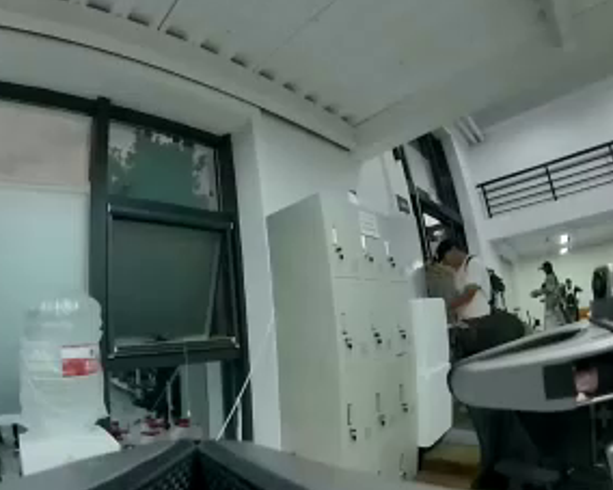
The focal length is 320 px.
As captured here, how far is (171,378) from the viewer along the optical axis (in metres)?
1.93

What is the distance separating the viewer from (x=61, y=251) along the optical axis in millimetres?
1310

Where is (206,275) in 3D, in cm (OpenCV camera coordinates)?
(-62.4, 18.6, 197.7)

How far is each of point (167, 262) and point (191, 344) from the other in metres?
0.51

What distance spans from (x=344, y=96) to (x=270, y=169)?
1.03 m

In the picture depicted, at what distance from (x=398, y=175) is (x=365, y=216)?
82.92 inches

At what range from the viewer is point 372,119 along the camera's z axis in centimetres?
300.6

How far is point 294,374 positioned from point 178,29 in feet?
6.87

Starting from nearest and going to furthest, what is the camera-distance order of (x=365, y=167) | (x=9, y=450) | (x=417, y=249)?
(x=9, y=450)
(x=417, y=249)
(x=365, y=167)

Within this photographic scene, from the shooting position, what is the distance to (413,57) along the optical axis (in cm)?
233.1

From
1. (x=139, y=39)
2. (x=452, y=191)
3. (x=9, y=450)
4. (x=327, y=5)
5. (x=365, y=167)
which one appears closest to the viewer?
(x=9, y=450)

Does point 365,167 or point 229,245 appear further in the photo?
point 365,167

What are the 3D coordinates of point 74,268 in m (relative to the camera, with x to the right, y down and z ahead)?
(-1.143, 0.098, 1.343)

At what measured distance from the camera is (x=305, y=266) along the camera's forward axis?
1.74 m

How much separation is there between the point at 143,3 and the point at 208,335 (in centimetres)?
199.9

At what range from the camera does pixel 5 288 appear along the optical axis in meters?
1.05

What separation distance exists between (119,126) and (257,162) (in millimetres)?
908

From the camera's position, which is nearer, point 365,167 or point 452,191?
point 365,167

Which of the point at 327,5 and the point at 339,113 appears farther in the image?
the point at 339,113

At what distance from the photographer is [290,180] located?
2288 mm

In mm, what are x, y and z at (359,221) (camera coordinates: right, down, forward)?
(306, -138, 1955)

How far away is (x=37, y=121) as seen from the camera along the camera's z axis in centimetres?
135.3

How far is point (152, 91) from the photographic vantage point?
171.7 centimetres
